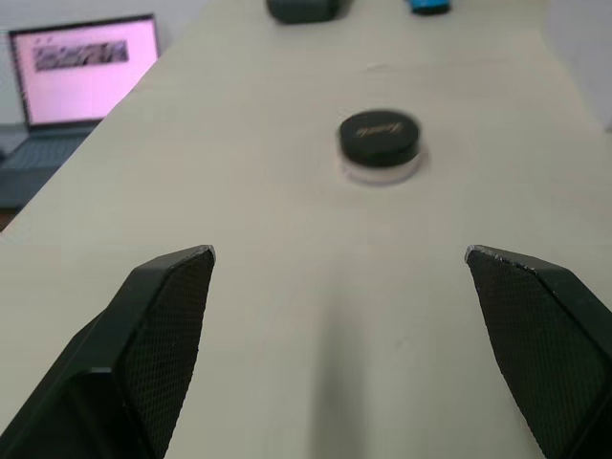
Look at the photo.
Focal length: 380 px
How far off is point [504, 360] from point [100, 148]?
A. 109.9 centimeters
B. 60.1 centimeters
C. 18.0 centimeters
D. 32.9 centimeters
D
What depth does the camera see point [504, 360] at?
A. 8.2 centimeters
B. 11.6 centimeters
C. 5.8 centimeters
A
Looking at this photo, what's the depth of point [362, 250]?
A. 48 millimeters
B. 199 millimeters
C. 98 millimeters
B
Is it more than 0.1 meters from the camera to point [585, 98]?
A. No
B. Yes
B
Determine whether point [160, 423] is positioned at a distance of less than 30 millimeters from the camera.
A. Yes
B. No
B
